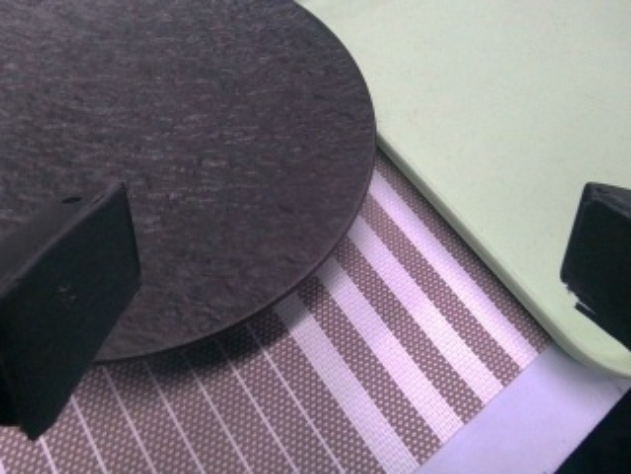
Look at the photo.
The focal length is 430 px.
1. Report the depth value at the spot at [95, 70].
about 209 mm
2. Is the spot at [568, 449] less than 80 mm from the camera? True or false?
false
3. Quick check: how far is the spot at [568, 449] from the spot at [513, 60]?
about 211 mm
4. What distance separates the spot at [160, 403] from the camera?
about 152 mm
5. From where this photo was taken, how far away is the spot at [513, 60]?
about 255 mm
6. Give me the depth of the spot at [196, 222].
about 175 mm
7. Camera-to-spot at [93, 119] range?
about 197 mm
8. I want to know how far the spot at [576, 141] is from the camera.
about 230 mm
